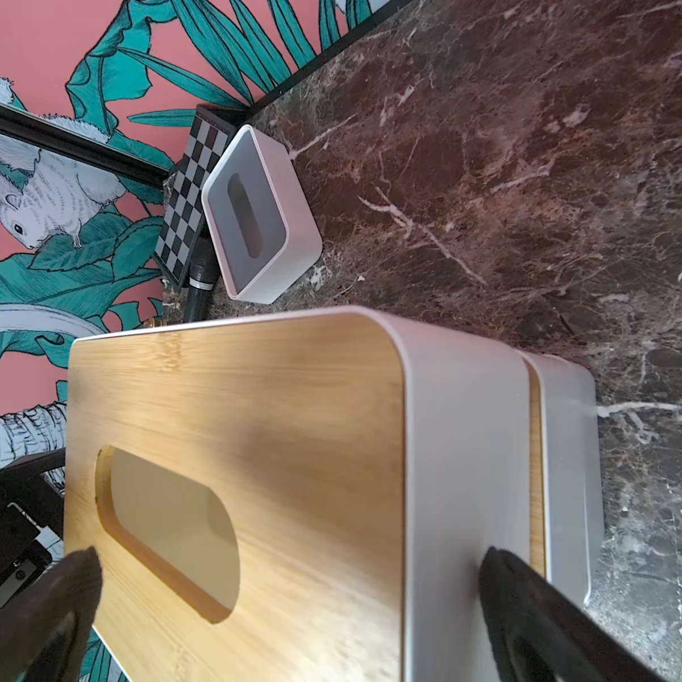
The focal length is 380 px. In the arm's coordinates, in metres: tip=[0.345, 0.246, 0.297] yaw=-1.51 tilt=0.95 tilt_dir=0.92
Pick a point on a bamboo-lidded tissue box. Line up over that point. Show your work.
Bamboo-lidded tissue box: pixel (307, 460)
Going straight down, the gripper lands at: (287, 569)
Offset right in the picture ~ 0.011 m
Offset up in the picture ~ 0.026 m
Picture right, in the arm's axes = (cos(yaw), sin(yaw)) = (cos(-1.51), sin(-1.51)) = (0.061, -0.998)
Picture up, in the arm's axes = (-sin(yaw), cos(yaw)) = (0.998, 0.061)
Move = offset right * picture right + offset up * picture up = 0.011 * (0.061, -0.998) + 0.026 * (0.998, 0.061) = (0.027, -0.009) m
Target = tip + move = (0.345, 0.246) + (0.027, -0.009) = (0.372, 0.237) m
Length of the move = sqrt(0.027**2 + (-0.009)**2) = 0.028 m
Already lined up (within 0.02 m)? 0.028 >= 0.02, so no
